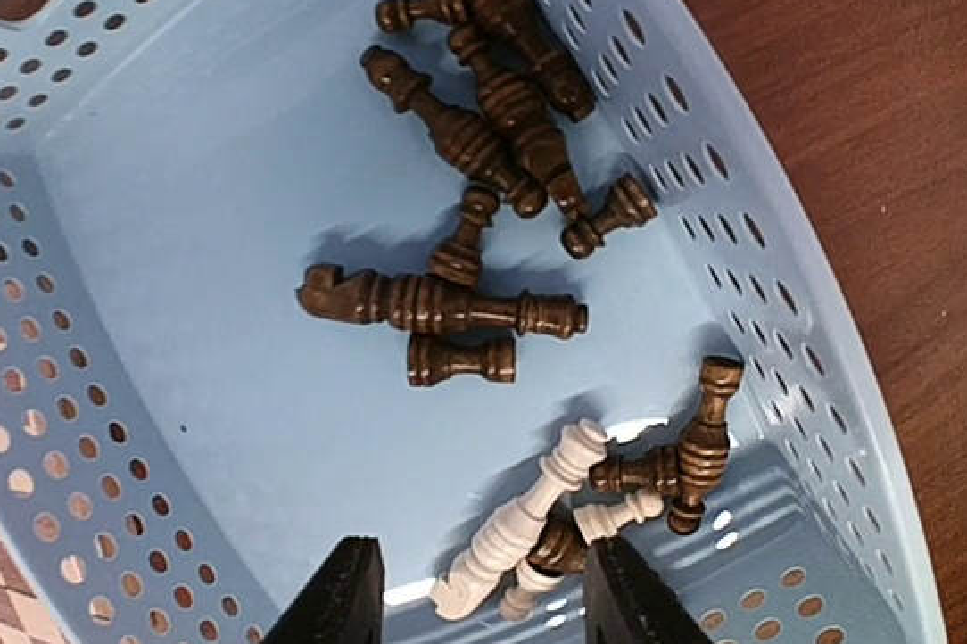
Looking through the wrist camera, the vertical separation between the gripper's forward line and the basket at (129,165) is 36 millimetres up.
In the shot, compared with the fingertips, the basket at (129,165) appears higher.
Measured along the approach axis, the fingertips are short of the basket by 127 millimetres.
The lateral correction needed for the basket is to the left.
